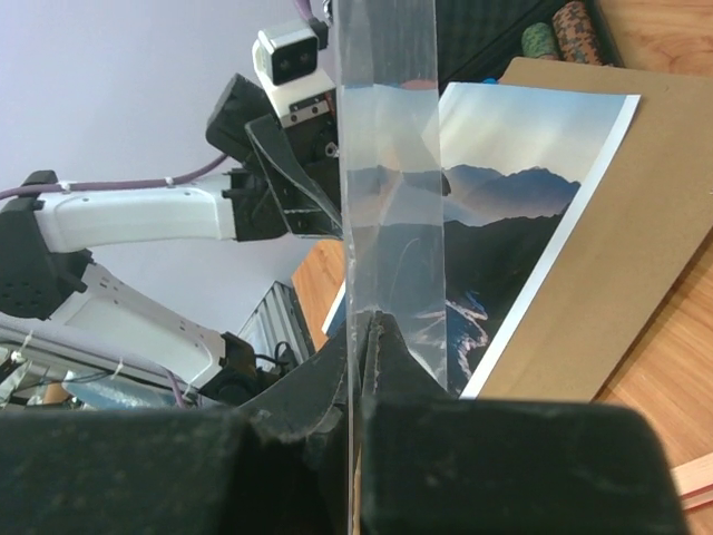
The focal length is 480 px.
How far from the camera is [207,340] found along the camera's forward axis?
2.078 feet

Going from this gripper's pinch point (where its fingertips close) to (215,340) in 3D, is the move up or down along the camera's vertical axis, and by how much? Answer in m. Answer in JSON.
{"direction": "down", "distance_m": 0.079}

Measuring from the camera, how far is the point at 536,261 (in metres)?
0.447

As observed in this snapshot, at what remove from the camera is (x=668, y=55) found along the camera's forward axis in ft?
1.492

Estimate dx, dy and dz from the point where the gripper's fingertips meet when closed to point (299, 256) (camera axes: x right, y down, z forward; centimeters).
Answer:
(-11.5, -3.8, 81.3)

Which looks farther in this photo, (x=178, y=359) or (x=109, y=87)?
(x=109, y=87)

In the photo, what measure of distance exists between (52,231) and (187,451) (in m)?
0.523

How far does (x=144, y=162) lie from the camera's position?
805 mm

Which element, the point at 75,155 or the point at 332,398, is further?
the point at 75,155

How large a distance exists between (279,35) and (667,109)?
33.0cm

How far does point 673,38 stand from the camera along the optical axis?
45.9cm

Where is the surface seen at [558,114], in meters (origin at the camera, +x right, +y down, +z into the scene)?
(0.209, -0.158, 0.479)

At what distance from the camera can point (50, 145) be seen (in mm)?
758

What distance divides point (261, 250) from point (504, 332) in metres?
0.593

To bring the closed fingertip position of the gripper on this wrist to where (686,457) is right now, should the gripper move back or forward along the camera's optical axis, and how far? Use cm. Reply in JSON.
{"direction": "forward", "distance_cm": 15.6}

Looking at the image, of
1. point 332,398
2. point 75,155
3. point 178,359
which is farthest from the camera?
point 75,155

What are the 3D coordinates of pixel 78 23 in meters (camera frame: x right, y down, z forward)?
(-0.395, -0.347, 0.697)

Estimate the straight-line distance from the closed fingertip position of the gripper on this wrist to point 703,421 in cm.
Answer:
29.3

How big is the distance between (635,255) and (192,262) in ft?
2.478

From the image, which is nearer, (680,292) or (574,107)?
(680,292)

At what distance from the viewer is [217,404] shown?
0.666 meters

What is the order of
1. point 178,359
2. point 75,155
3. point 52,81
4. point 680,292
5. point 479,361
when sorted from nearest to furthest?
1. point 680,292
2. point 479,361
3. point 178,359
4. point 52,81
5. point 75,155

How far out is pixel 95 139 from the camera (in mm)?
771

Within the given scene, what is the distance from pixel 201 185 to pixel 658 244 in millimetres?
426

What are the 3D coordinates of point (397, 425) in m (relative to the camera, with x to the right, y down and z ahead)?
(0.003, 0.011, 0.033)

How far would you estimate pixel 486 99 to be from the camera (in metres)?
0.575

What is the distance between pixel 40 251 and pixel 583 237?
0.508m
